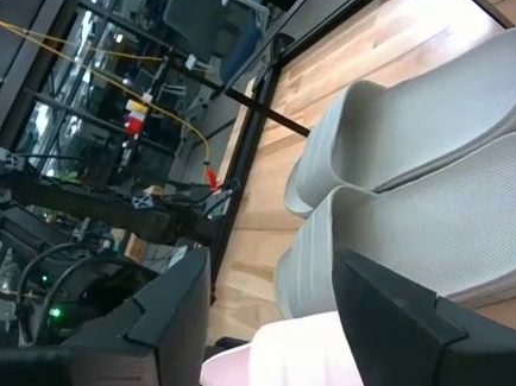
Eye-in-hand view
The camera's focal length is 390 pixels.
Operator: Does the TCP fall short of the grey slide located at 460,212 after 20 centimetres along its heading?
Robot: no
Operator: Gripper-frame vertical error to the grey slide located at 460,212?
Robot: 3.2 centimetres down
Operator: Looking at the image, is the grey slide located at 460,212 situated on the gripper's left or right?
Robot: right
